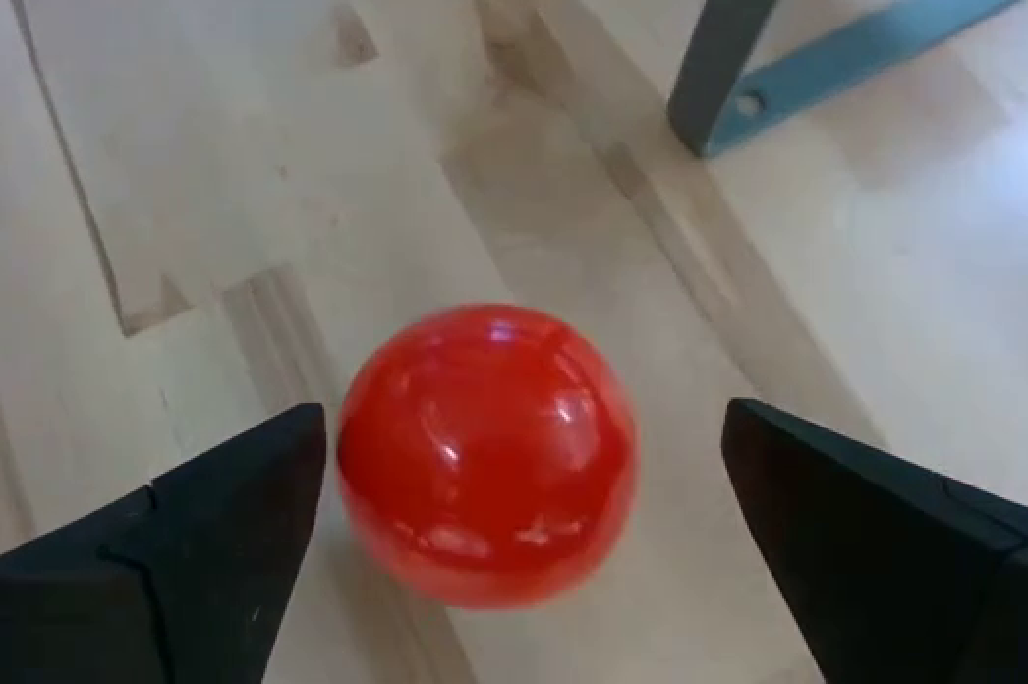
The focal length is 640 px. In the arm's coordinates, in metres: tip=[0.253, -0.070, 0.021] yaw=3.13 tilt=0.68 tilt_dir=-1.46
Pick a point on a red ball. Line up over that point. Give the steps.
Red ball: pixel (488, 455)
Where the gripper would land: (540, 435)
Offset right in the picture ≈ -0.008 m
Offset up in the picture ≈ -0.004 m
Picture right, in the arm's axes = (cos(yaw), sin(yaw)) = (cos(3.13), sin(3.13)) = (-1.000, 0.012)
Picture up, in the arm's axes = (-sin(yaw), cos(yaw)) = (-0.012, -1.000)
Move = offset right × picture right + offset up × picture up = -0.008 × (-1.000, 0.012) + (-0.004) × (-0.012, -1.000) = (0.008, 0.004) m
Target = tip + move = (0.253, -0.070) + (0.008, 0.004) = (0.261, -0.066) m
Length of the move = √(0.008² + 0.004²) = 0.009 m
Lined up already (within 0.02 m)? 0.009 < 0.02, so yes
